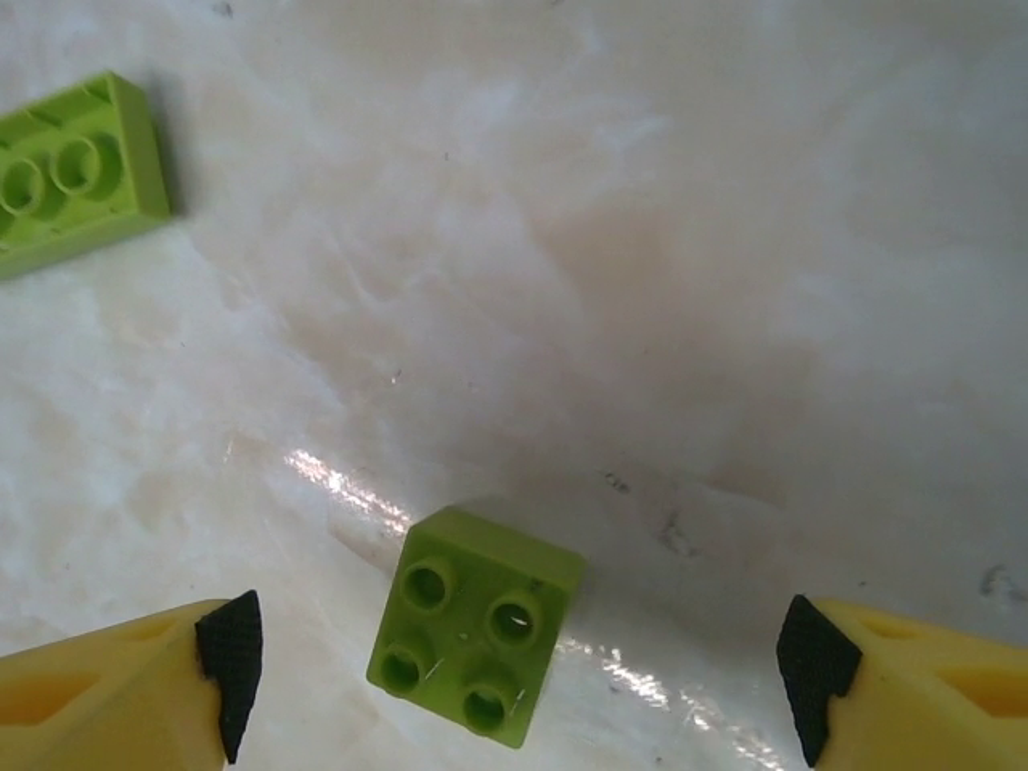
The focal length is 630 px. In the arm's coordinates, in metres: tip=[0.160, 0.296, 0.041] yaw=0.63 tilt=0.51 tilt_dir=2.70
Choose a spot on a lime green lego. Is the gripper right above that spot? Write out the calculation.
Lime green lego: at (479, 595)
Going straight down, the gripper lands at: (541, 596)
Offset right in the picture ~ -0.011 m
Offset up in the picture ~ 0.000 m
Picture right, in the arm's axes = (cos(yaw), sin(yaw)) = (cos(0.63), sin(0.63)) = (0.808, 0.589)
Picture up, in the arm's axes = (-sin(yaw), cos(yaw)) = (-0.589, 0.808)
Move = offset right * picture right + offset up * picture up = -0.011 * (0.808, 0.589) + 0.000 * (-0.589, 0.808) = (-0.009, -0.006) m
Target = tip + move = (0.160, 0.296) + (-0.009, -0.006) = (0.151, 0.290) m
Length of the move = sqrt((-0.009)**2 + (-0.006)**2) = 0.011 m
Lined up (within 0.02 m)? 0.011 < 0.02, so yes
